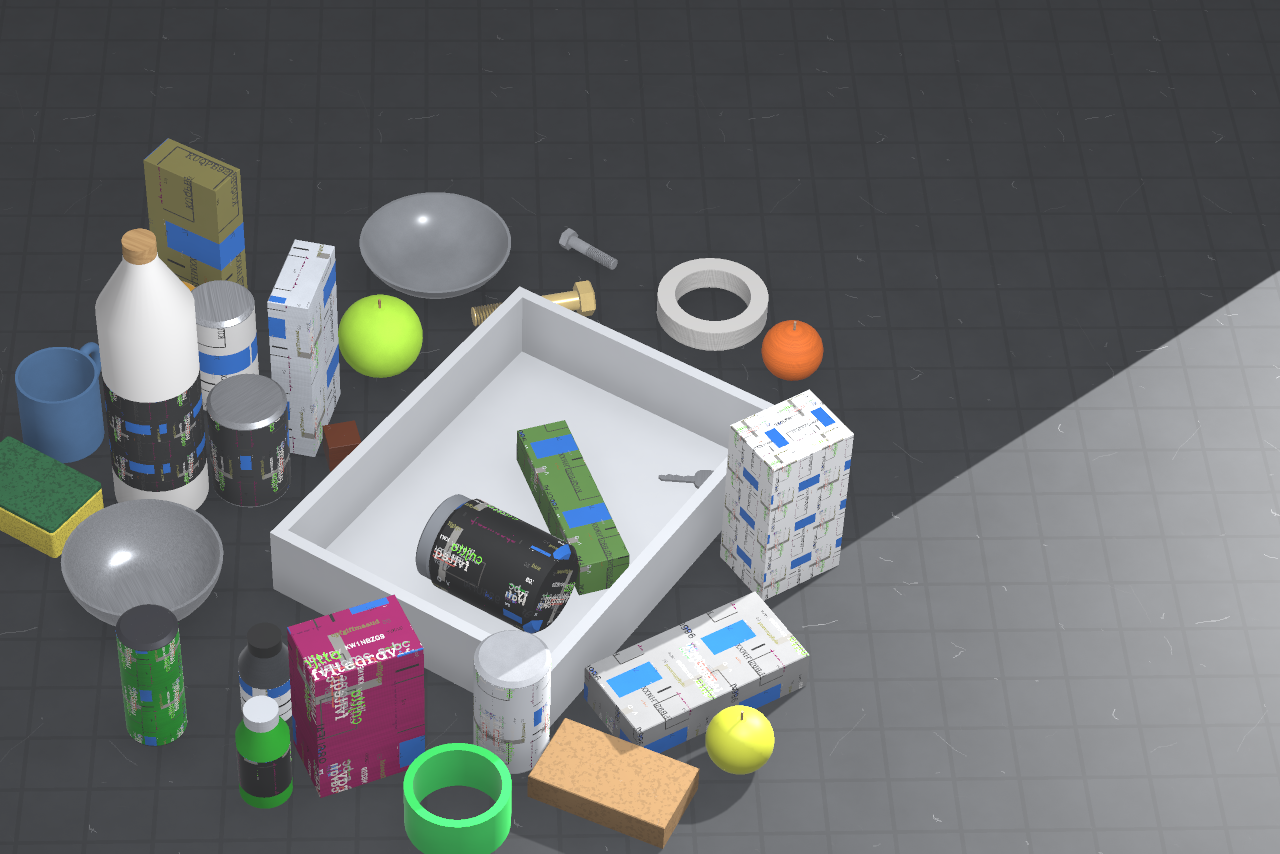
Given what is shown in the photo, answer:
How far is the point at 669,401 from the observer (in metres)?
3.175

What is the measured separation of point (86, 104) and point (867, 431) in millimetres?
930

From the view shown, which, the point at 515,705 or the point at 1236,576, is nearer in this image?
the point at 515,705

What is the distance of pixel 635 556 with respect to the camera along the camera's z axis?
120.63 inches

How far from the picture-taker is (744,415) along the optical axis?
3126mm

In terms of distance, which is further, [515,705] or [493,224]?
[493,224]

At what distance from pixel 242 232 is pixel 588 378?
14.44 inches

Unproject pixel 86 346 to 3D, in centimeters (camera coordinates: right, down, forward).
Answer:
(-52.6, -7.6, 314.0)

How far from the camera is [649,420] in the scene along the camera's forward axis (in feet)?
10.473

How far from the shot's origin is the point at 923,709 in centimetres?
294.8

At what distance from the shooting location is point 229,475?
120.64 inches

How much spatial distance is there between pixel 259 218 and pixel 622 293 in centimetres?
38.5

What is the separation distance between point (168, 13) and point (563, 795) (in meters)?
1.187

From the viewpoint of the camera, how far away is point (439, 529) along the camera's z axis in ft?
9.752

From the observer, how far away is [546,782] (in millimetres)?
2837

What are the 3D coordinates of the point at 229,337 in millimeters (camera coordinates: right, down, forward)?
(-386, -84, 3106)
